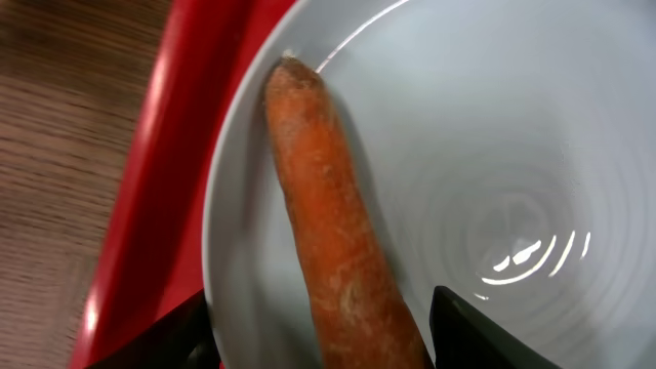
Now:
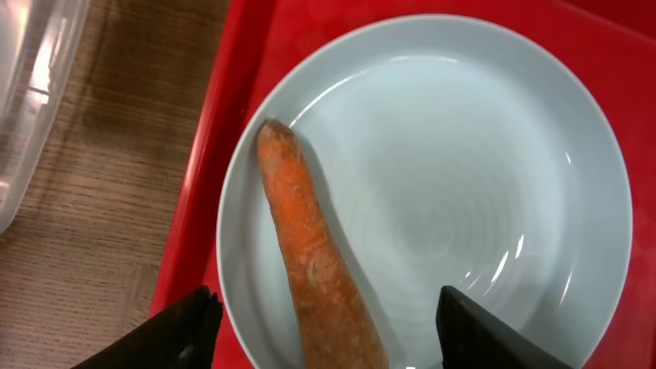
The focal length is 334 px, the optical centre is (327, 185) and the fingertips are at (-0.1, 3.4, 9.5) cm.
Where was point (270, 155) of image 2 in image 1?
[286, 114]
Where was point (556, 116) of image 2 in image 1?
out of view
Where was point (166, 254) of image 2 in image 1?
[106, 247]
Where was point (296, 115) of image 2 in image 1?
[326, 55]
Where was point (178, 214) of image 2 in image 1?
[125, 187]
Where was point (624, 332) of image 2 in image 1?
out of view
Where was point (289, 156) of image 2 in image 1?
[317, 117]
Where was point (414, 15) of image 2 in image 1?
out of view
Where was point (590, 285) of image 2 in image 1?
out of view
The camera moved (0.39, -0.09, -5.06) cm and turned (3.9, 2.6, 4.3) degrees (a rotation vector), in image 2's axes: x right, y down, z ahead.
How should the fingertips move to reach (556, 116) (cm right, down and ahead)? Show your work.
In image 1: out of view, so can't triangulate
Depth: about 16.4 cm
Right of the camera: about 11.4 cm
Down from the camera: about -3.5 cm
Offset = (right, down, depth) - fingertips = (11.4, -3.5, 16.4) - (-0.1, 3.4, 9.5) = (11.5, -6.9, 6.9) cm
Between the fingers? no
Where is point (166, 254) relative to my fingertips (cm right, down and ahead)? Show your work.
In image 1: (106, 247)
Lens distortion: small
Corrected for the turn = (106, 247) rotated by (-3.9, -2.6, -4.3) degrees = (86, 291)
Disparity in x = 86 - 166 = -80 px
Pixels from centre = 86 - 327 = -241 px
Depth = (focal length * move right - pixels from centre * move ahead) / disparity = (334 * 0.39 - (-241) * (-5.06)) / (-80) = (130.26 - 1219.46) / (-80) = -1089.2 / (-80) = 13.6 cm
Right of the camera = (x - centre x) * depth / focal length = (166 - 327) * 13.6 / 334 = -6.6 cm
Down from the camera = (y - centre y) * depth / focal length = (254 - 185) * 13.6 / 334 = 2.8 cm
Offset = (right, down, depth) - fingertips = (-6.6, 2.8, 13.6) - (-0.1, 3.4, 9.5) = (-6.5, -0.6, 4.1) cm
Between the fingers? no
